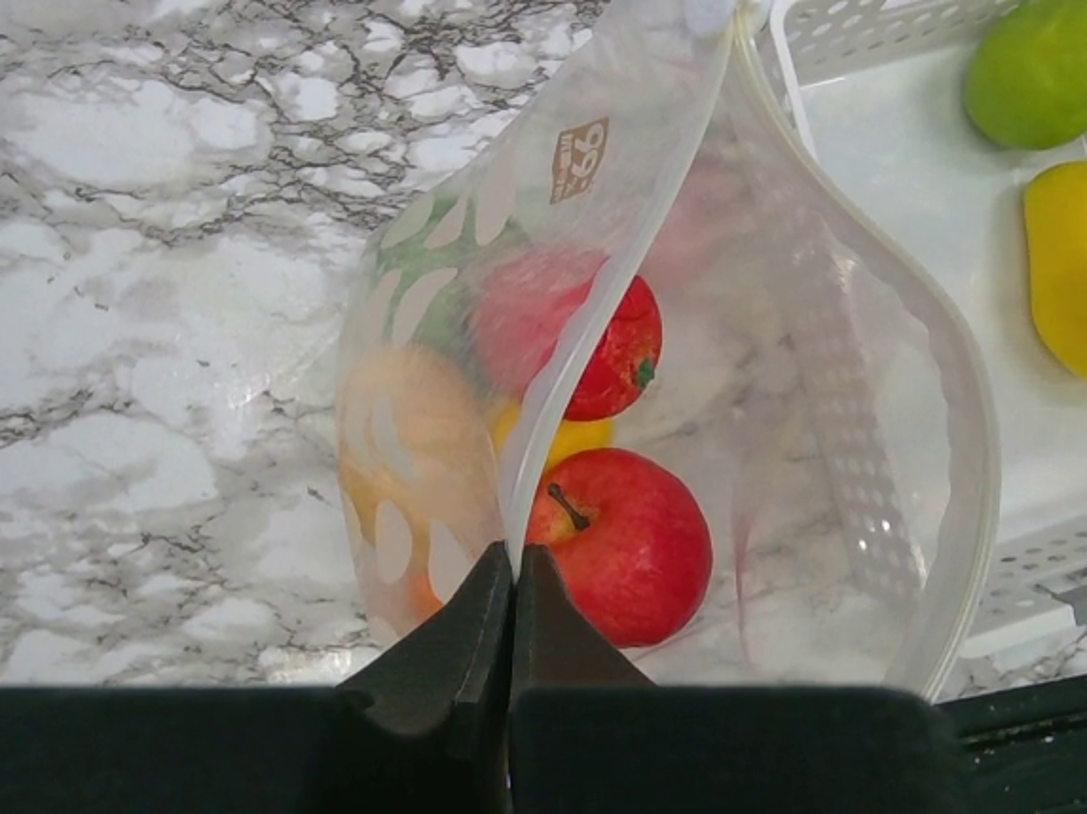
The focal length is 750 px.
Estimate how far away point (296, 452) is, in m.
0.368
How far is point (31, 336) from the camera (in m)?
0.353
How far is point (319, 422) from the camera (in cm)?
36.8
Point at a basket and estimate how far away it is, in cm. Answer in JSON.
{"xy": [862, 71], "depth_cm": 38.6}
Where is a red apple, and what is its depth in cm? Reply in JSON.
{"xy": [621, 526], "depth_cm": 26.3}
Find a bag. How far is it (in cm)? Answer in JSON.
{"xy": [816, 403], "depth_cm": 38.4}
